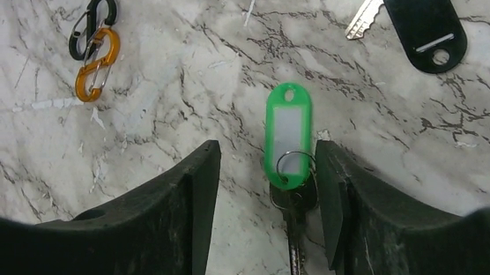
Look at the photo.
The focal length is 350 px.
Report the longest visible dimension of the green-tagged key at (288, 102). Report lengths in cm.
4.9
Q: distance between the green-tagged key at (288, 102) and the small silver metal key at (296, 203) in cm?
4.6
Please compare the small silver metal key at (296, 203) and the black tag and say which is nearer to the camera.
black tag
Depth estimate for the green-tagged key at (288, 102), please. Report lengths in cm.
16.3
